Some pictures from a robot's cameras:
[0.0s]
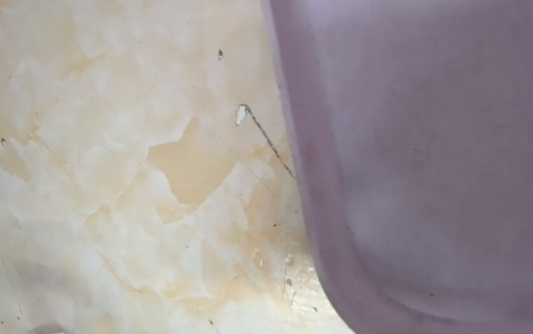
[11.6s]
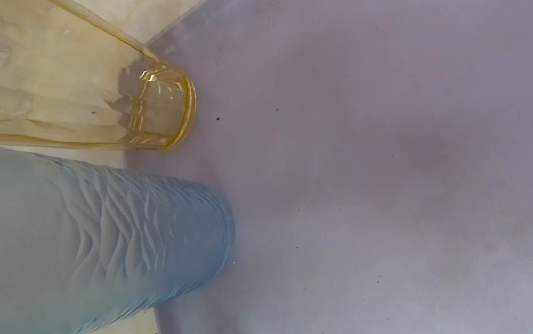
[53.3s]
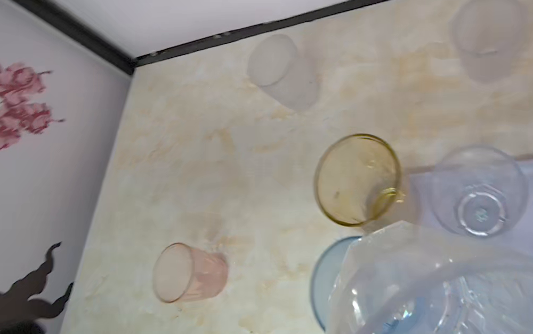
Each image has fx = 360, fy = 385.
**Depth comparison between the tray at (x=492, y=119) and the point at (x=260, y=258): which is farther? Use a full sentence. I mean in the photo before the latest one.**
Comparing the tray at (x=492, y=119) with the point at (x=260, y=258), the object at greater depth is the point at (x=260, y=258).

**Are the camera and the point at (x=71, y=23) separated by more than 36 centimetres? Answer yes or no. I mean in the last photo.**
Yes

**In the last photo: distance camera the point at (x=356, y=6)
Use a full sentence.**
The point at (x=356, y=6) is at a depth of 59.1 centimetres.

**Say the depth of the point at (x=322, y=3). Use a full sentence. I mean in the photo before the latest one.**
Measured from the camera, the point at (x=322, y=3) is 21.8 centimetres away.

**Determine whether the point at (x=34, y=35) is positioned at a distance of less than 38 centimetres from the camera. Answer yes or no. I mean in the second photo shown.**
Yes

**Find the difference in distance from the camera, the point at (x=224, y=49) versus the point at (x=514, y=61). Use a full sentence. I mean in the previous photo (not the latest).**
The front-to-back separation from the point at (x=514, y=61) back to the point at (x=224, y=49) is 9.9 centimetres.

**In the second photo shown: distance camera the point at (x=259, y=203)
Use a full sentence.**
The distance from the camera to the point at (x=259, y=203) comes out to 23.2 centimetres.

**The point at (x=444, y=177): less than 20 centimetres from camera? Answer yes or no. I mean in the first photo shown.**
Yes

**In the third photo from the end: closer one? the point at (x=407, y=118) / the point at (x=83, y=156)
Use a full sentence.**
Between the point at (x=407, y=118) and the point at (x=83, y=156), the one that comes first in depth is the point at (x=407, y=118).

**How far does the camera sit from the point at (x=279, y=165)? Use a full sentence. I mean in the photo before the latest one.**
Relative to the camera, the point at (x=279, y=165) sits at a depth of 22.6 centimetres.

